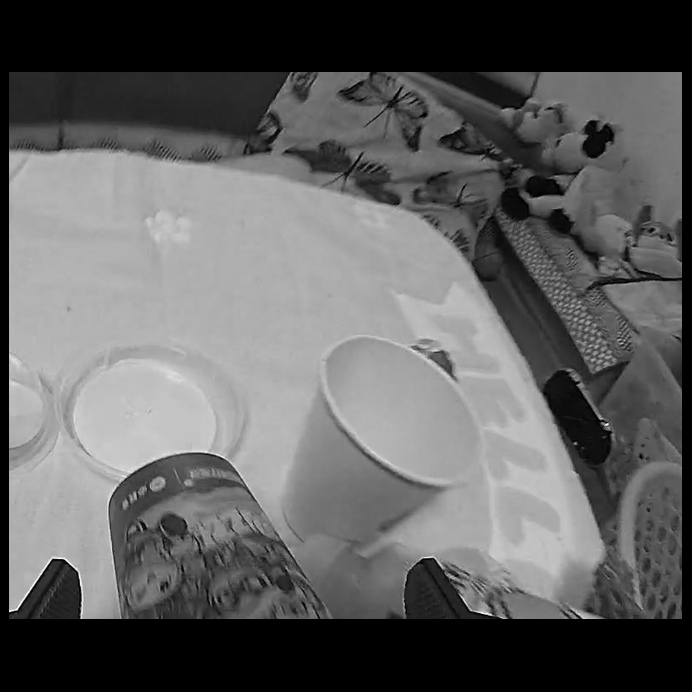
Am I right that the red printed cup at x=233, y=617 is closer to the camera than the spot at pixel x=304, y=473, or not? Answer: Yep.
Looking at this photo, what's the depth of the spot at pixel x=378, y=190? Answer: Close to 43.7in.
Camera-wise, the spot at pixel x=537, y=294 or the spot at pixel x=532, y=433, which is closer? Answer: Pretty sure it's the spot at pixel x=532, y=433.
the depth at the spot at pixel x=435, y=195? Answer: The depth is 45.8in.
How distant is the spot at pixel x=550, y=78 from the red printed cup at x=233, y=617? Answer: Approximately 68.9in.
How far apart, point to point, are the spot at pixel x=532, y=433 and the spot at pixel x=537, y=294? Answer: About 35.1in.
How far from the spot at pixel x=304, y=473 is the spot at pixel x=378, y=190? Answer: Approximately 38.6in.
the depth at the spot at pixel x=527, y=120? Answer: It's 49.7in away.
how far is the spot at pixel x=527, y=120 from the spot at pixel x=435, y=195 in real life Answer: Close to 16.1in.
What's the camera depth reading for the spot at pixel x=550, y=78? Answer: Maybe 55.8in.
